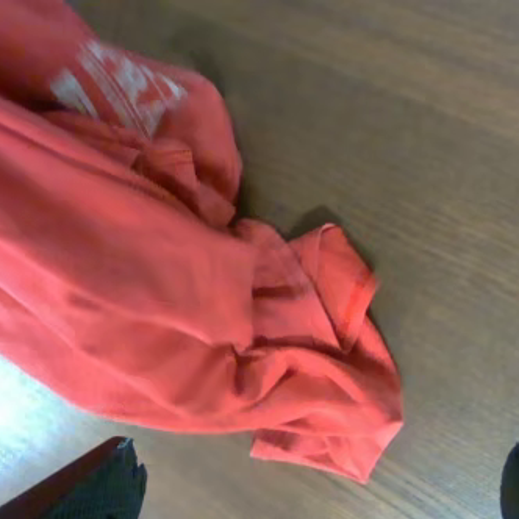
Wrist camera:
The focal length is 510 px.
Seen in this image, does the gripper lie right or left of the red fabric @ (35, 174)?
right

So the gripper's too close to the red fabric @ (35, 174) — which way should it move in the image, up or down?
down

